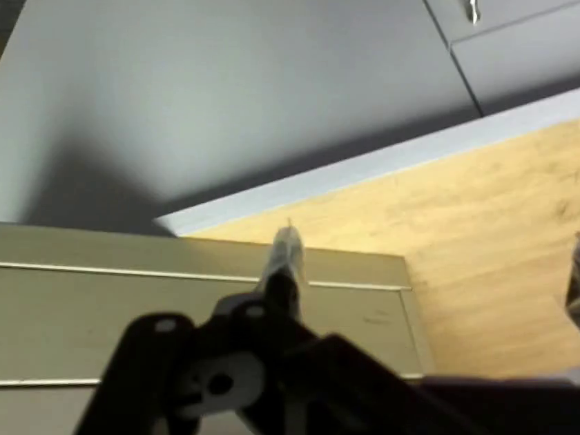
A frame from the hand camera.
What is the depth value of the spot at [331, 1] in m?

0.582

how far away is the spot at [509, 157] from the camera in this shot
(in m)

0.402

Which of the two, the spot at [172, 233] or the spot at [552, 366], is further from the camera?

spot at [552, 366]

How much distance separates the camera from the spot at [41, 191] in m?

0.530

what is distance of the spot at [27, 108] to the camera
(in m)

0.621

